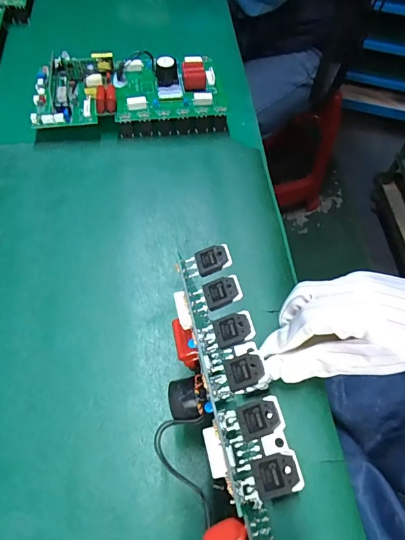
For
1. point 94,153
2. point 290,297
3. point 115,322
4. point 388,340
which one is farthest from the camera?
point 94,153

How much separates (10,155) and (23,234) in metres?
0.12

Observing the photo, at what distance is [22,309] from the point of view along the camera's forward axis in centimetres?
33.1

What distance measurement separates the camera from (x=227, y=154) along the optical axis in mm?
450

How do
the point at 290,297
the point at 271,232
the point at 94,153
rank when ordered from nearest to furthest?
the point at 290,297 < the point at 271,232 < the point at 94,153

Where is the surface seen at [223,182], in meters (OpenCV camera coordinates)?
(0.023, -0.099, 0.430)

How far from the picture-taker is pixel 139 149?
450 mm

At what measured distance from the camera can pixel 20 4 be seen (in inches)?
22.66

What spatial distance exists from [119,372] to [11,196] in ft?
0.76

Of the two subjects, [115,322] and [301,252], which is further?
[301,252]

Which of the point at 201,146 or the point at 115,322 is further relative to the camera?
the point at 201,146

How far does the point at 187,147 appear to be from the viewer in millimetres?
457

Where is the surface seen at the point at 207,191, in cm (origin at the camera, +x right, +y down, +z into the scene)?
(0.5, -8.7, 41.9)

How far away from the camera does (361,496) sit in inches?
13.03

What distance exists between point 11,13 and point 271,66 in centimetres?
51.3

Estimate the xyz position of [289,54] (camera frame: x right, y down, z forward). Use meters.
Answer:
(0.192, -0.474, 0.837)

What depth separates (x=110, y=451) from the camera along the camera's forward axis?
276 millimetres

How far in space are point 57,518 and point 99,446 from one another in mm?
49

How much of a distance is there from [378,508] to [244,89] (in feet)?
1.61

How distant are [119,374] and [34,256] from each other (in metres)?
0.15

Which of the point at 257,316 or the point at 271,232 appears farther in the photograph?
the point at 271,232

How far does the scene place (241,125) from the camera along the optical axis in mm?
479

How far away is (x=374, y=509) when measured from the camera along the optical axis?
32.4cm
